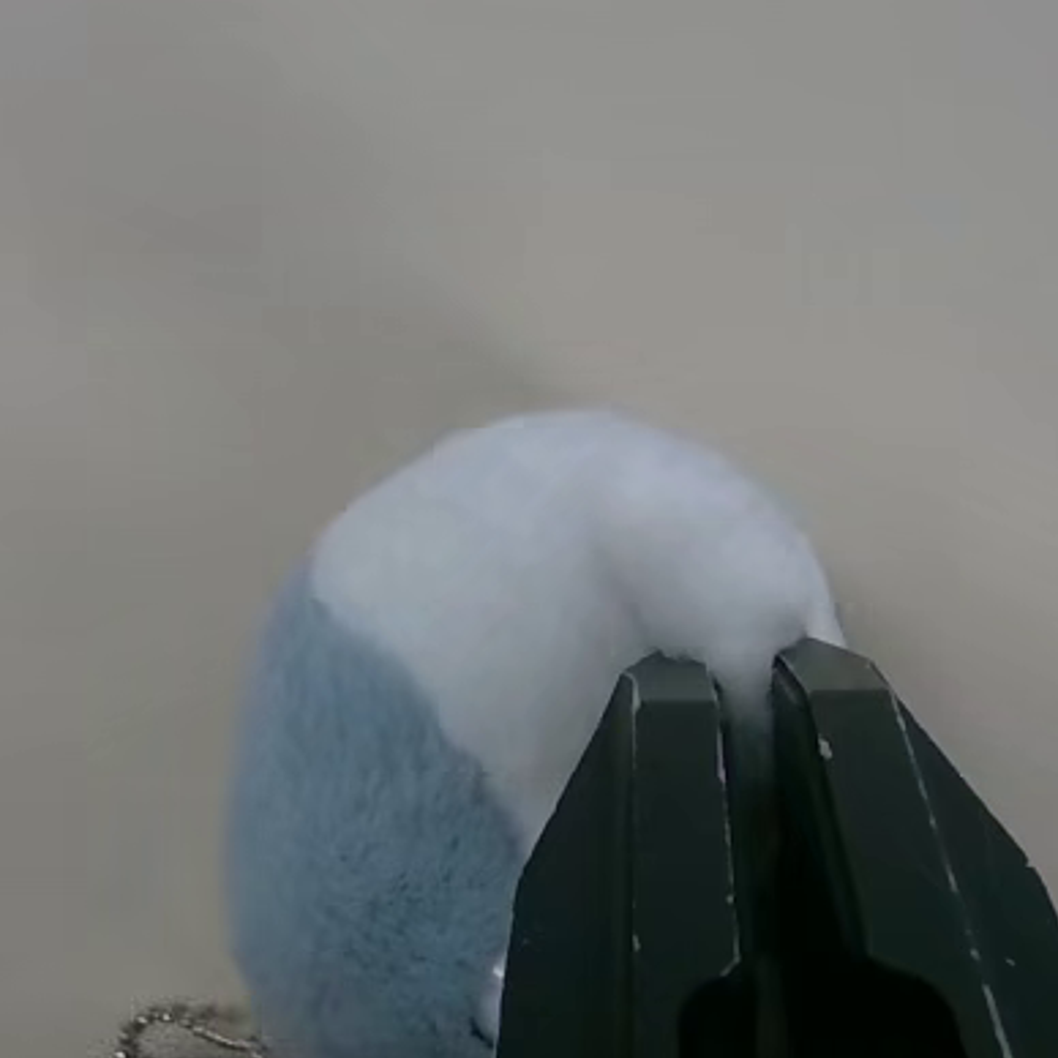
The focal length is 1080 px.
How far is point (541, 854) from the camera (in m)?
0.069
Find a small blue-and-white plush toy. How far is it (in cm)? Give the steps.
Pixel: (456, 628)
Edge pixels: (259, 1021), (688, 443)
Size in the image = √((688 − 259)² + (1021 − 443)²) = 720 px
Real size ≈ 6.6 cm
Depth = focal length × real size ÷ size in the image = 1080 × 6.6 ÷ 720 = 9.9 cm
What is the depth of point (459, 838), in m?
0.090
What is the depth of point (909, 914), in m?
0.062
